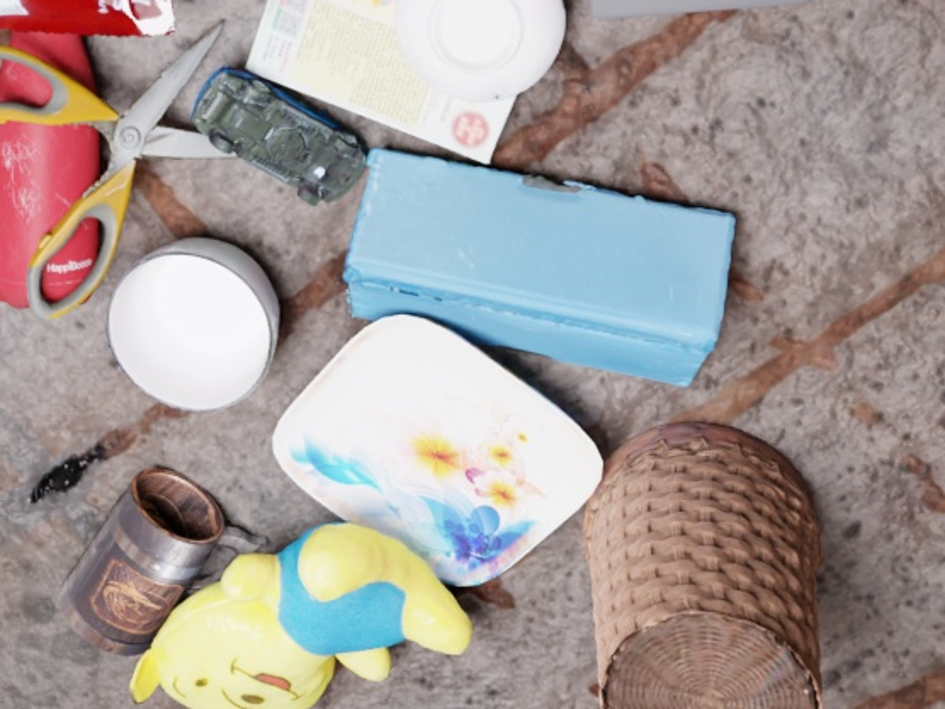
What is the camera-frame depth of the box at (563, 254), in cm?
100.5
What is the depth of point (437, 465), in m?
1.04
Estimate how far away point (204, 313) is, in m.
1.02
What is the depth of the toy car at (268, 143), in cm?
100.7
